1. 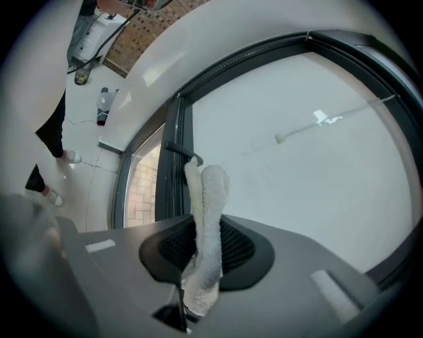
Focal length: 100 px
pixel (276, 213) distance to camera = 0.162 m.
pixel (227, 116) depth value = 0.310 m.
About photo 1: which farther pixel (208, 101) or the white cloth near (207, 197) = Pixel (208, 101).
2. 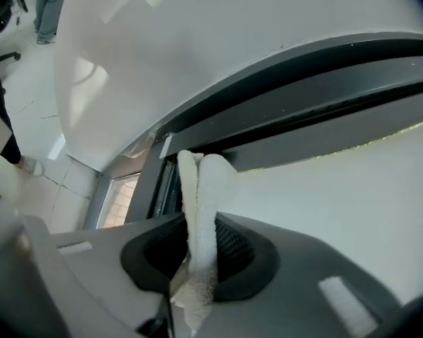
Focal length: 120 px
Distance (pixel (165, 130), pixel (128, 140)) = 0.169 m.
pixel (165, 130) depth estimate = 0.184 m.
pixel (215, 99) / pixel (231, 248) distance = 0.154 m.
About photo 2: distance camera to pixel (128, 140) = 0.268 m.
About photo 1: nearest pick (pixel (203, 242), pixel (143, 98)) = Pixel (203, 242).
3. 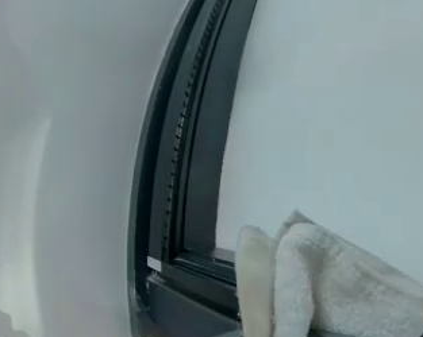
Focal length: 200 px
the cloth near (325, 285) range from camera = 0.074 m.
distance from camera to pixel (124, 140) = 0.307 m.
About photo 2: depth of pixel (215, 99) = 0.128 m.
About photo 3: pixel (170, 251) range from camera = 0.240 m.
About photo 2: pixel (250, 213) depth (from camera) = 0.136 m.
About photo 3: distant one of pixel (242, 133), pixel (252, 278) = Pixel (242, 133).
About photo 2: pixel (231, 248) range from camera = 0.083 m.
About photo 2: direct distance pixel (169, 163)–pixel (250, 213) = 0.121 m.
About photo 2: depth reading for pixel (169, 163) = 0.151 m.
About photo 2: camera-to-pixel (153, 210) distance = 0.128 m.
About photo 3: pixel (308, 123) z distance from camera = 0.216 m.
